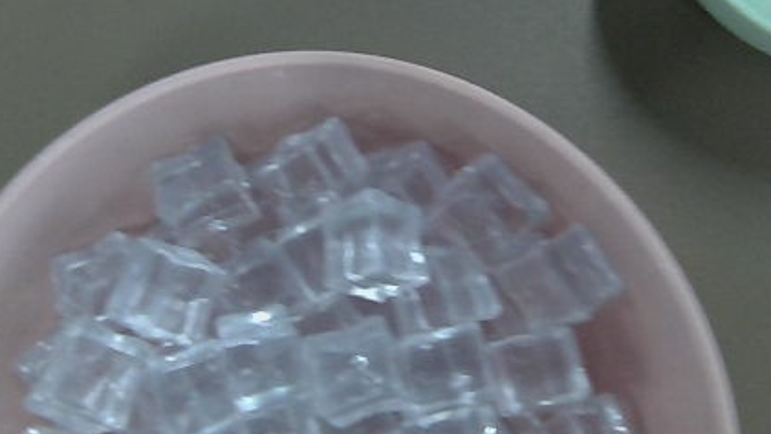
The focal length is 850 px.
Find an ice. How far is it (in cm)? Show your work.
Pixel: (374, 259)
Edges: (376, 191), (376, 301)
Apparent span = 301 - 191 = 110 px
Physical span: about 3.0 cm
Distance from the camera = focal length * physical span / apparent span = 850 * 3.0 / 110 = 23.2 cm
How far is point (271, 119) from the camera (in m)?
0.235
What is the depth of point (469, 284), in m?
0.234
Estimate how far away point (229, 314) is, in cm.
23.7
